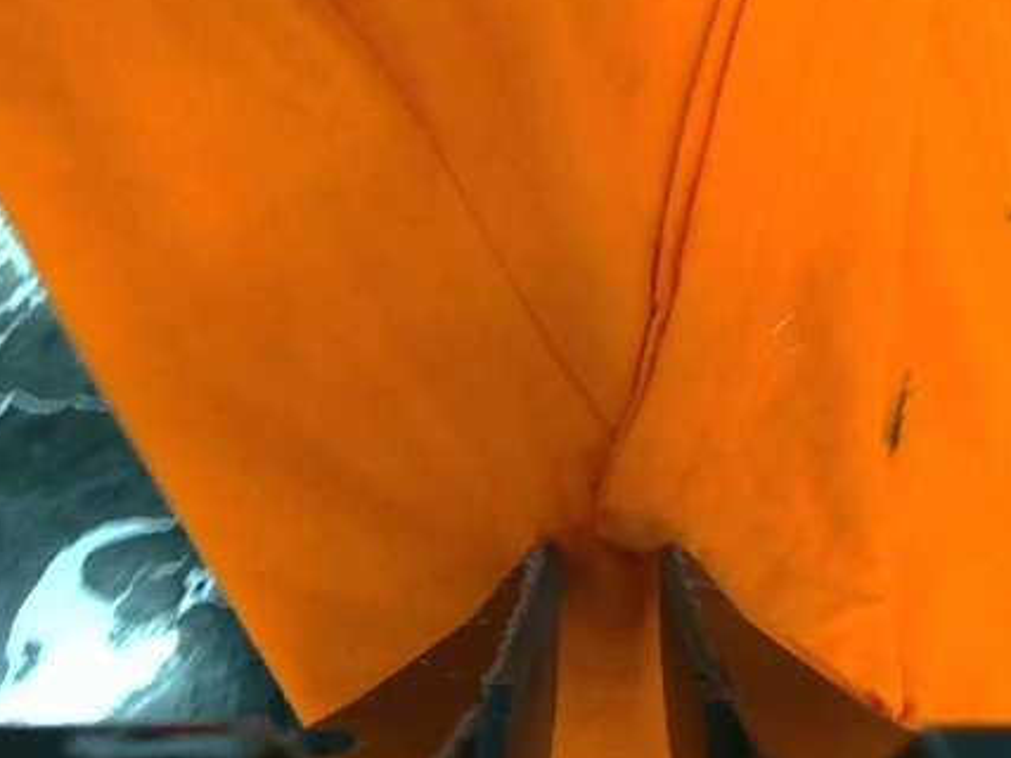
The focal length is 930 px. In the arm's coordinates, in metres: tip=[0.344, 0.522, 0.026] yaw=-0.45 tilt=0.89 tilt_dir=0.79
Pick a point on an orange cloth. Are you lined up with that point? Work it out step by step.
Orange cloth: at (872, 238)
Spot straight below the gripper: (602, 568)
Gap right in the picture ≈ 0.046 m
Gap up in the picture ≈ 0.053 m
Picture right, in the arm's axes = (cos(yaw), sin(yaw)) = (cos(-0.45), sin(-0.45)) = (0.900, -0.435)
Picture up, in the arm's axes = (-sin(yaw), cos(yaw)) = (0.435, 0.900)
Move = gap right · picture right + gap up · picture up = 0.046 · (0.900, -0.435) + 0.053 · (0.435, 0.900) = (0.064, 0.028) m
Target = tip + move = (0.344, 0.522) + (0.064, 0.028) = (0.408, 0.550) m
Distance to move = √(0.064² + 0.028²) = 0.070 m
Lined up (within 0.02 m)? 0.070 ≥ 0.02, so no
